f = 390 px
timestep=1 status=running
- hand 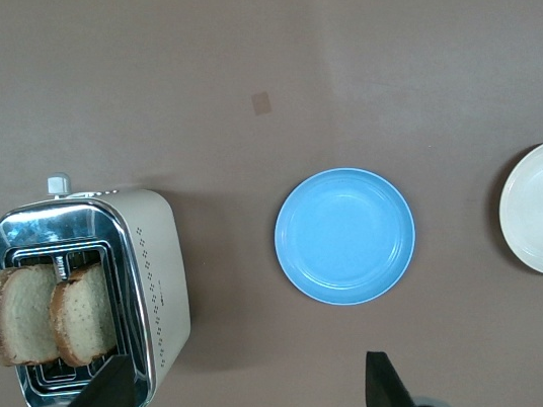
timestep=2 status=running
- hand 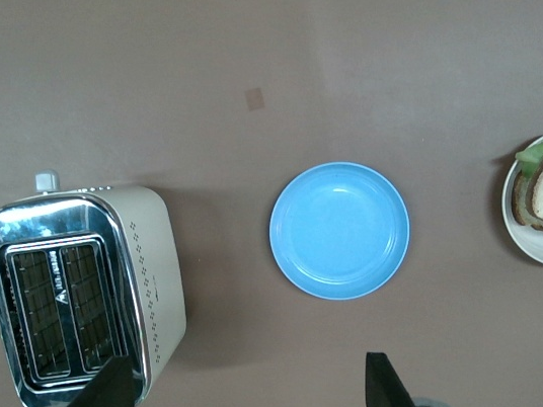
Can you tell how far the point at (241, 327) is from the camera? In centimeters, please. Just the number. 60.0
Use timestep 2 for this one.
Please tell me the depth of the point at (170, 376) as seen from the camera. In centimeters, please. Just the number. 61.1
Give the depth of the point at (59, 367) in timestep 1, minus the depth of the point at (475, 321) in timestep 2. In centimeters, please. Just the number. -15.2
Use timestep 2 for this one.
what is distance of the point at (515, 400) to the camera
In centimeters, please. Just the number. 59.4
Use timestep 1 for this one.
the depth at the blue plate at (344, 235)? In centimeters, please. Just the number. 57.2
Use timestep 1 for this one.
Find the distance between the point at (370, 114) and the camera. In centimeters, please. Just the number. 56.4
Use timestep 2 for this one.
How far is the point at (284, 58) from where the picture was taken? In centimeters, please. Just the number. 56.3
